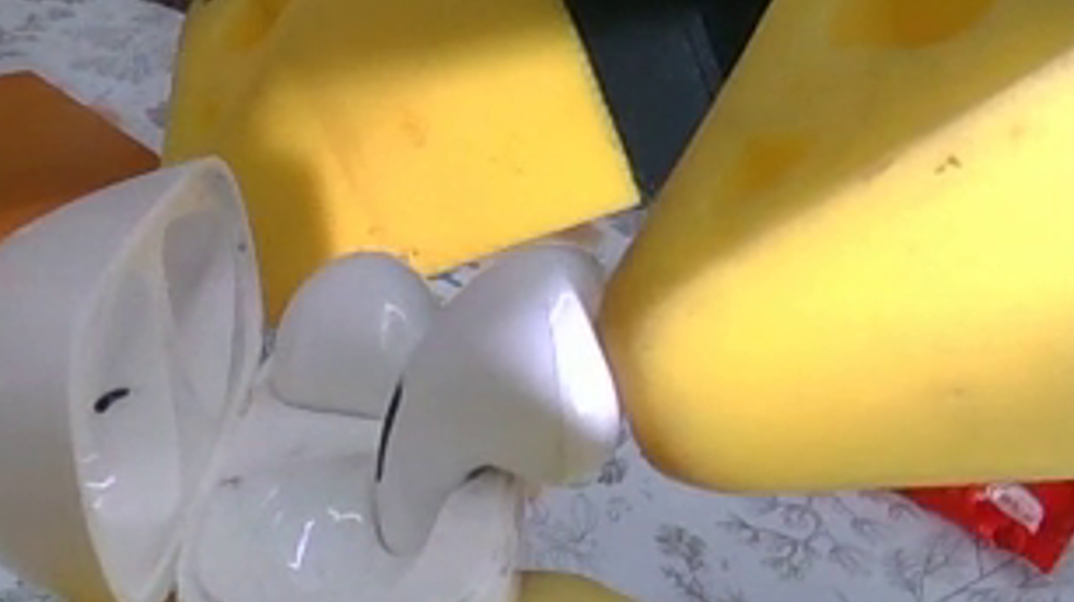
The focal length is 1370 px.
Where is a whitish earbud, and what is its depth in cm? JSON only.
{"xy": [509, 386], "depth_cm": 8.2}
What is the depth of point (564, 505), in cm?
47.7
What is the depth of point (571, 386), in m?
0.081
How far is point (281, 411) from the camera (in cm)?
9.6
